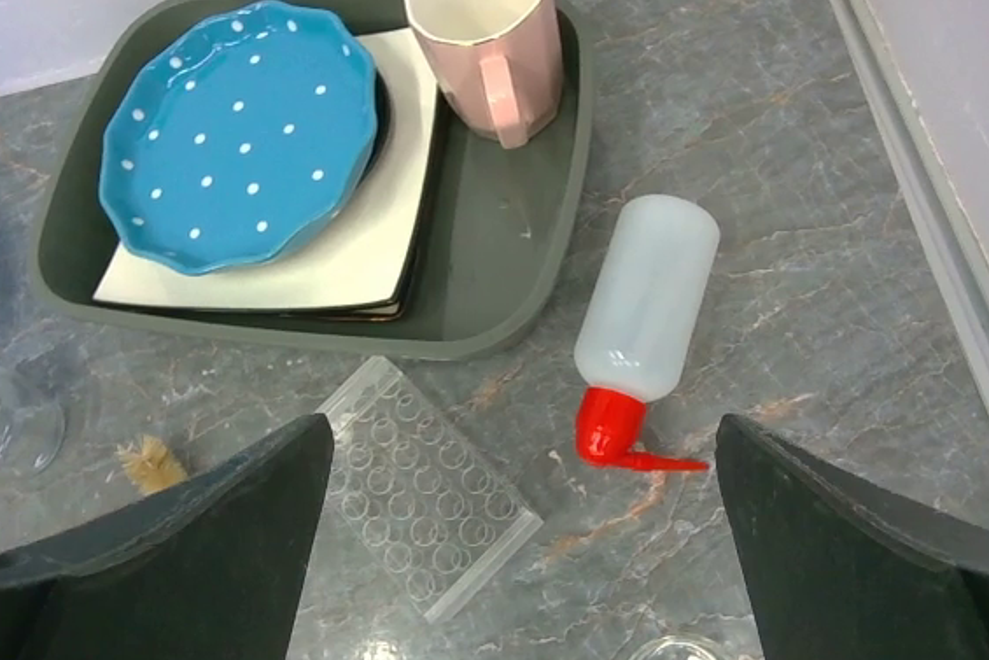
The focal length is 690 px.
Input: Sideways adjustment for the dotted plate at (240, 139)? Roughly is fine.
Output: left by 7 inches
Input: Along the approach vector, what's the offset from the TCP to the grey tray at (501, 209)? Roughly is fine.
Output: 11 inches
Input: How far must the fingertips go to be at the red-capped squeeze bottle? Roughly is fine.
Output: 9 inches
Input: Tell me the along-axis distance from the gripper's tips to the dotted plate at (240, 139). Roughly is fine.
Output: 12 inches
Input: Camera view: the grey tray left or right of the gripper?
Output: left
